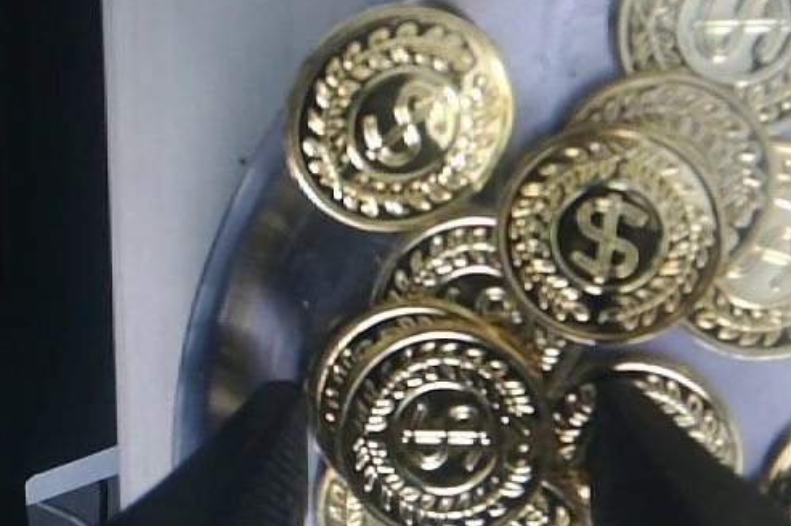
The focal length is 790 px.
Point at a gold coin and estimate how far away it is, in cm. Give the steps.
Pixel: (400, 105)
Edges: (346, 222), (450, 14)
Apparent size = √((450 - 346)² + (222 - 14)²) = 233 px
Real size ≈ 3.4 cm
Depth = focal length · real size / apparent size = 790 · 3.4 / 233 = 11.5 cm
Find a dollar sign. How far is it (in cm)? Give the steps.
Pixel: (613, 209)
Edges: (598, 282), (617, 194)
Apparent size = √((617 - 598)² + (282 - 194)²) = 90 px
Real size ≈ 1.4 cm
Depth = focal length · real size / apparent size = 790 · 1.4 / 90 = 12.3 cm
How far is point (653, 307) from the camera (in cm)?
12.3
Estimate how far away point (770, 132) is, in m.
0.120
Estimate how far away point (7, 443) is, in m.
0.322
